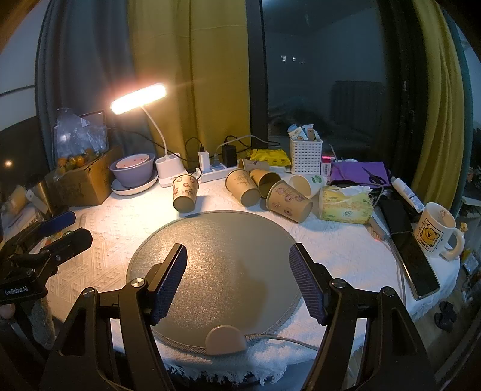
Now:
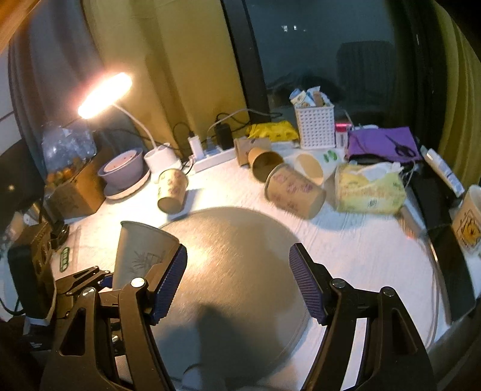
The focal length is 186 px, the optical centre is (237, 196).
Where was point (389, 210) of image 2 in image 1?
[360, 219]
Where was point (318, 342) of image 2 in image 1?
hidden
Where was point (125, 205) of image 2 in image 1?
[133, 201]
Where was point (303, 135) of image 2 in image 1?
[295, 162]
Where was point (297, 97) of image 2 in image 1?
[294, 131]
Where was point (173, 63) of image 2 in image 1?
[198, 84]
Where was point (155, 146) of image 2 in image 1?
[166, 154]
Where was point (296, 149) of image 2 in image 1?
[288, 173]
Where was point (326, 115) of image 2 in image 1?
[315, 148]
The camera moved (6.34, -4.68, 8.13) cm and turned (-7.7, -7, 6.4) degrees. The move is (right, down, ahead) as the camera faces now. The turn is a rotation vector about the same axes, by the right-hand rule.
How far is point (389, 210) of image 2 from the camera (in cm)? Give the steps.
Same point in image 1: (360, 219)
Lens distortion: too large to triangulate
Depth ≈ 22.2 cm
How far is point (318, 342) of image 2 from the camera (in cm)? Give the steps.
Same point in image 1: hidden, so can't triangulate
Depth ≈ 14.1 cm
